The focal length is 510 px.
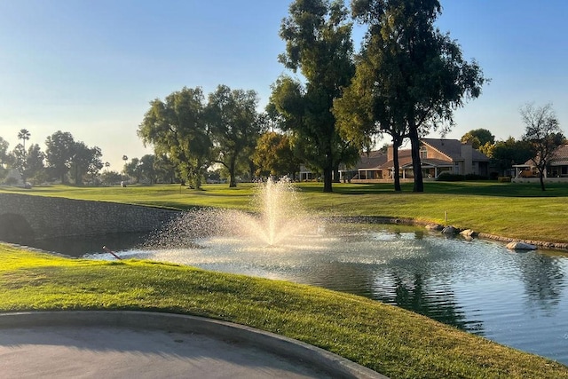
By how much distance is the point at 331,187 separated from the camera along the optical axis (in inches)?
2329

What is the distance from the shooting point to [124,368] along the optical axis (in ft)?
20.0

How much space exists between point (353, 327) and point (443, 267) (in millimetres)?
10319

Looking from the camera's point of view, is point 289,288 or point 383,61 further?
point 383,61

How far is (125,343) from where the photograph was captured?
7027mm

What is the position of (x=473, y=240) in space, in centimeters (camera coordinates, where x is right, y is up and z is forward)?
(910, -243, 2467)

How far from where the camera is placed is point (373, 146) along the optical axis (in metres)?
53.2

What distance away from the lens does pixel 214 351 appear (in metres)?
6.77

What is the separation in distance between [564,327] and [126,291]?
8628 millimetres

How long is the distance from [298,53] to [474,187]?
23.8 m

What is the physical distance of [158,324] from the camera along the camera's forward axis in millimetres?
7727

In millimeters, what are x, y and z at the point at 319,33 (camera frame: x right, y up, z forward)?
(3921, 17041, 56062)

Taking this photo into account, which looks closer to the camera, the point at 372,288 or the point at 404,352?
the point at 404,352

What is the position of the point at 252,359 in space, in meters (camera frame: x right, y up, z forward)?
(-0.40, -2.14, 6.46)

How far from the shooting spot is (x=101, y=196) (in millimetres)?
56812

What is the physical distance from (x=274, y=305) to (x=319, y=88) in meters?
49.6

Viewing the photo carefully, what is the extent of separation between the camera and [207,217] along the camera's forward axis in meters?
37.6

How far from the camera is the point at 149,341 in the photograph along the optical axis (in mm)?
7125

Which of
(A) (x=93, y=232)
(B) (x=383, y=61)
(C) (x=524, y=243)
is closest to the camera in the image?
(C) (x=524, y=243)

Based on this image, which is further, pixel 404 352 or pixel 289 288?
pixel 289 288

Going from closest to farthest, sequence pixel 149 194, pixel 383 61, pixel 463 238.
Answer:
1. pixel 463 238
2. pixel 383 61
3. pixel 149 194

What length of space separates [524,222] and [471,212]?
5798mm

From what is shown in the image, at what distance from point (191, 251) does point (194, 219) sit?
1499 centimetres
